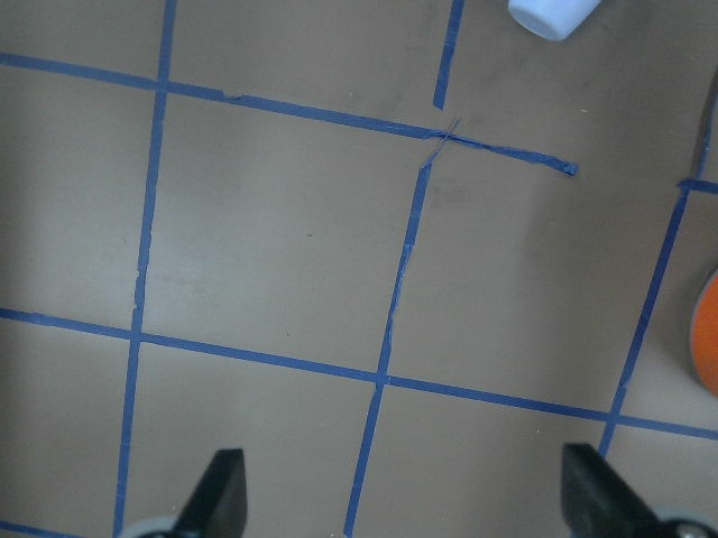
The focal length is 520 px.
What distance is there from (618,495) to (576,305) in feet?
1.356

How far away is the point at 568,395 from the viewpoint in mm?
519

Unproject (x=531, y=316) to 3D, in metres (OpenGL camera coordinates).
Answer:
(0.165, -0.044, -0.503)

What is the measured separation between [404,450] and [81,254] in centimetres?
37.0

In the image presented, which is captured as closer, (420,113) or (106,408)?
(420,113)

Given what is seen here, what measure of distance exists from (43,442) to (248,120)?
1.284ft

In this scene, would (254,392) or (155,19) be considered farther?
(254,392)

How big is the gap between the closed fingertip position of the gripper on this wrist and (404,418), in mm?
377

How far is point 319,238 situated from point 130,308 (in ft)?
0.645

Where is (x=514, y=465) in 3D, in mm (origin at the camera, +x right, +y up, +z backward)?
(158, -201, -535)

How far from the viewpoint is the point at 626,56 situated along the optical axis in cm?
45.5

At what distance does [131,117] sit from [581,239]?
16.82 inches

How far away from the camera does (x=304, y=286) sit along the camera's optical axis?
0.498 metres

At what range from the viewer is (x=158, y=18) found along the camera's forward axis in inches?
17.75

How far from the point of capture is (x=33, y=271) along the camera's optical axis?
0.498 metres

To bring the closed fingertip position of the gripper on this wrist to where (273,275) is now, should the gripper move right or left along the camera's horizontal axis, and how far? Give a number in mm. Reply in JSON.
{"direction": "left", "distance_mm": 95}

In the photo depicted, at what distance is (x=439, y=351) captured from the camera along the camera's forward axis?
0.510m

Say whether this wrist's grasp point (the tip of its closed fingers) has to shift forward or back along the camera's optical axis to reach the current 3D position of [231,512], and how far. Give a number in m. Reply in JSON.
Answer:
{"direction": "back", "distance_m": 0.028}

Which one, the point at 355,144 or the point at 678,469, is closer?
the point at 355,144

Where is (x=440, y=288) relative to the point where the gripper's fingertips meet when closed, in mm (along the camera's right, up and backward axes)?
(64, 41, -337)

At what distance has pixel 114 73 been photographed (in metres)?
0.461

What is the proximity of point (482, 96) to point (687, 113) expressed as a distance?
0.184 meters

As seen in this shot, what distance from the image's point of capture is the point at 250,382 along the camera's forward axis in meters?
0.519

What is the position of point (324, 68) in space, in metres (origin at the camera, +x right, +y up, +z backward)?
(-0.031, 0.178, -0.458)

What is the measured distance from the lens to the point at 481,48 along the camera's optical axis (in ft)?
1.490
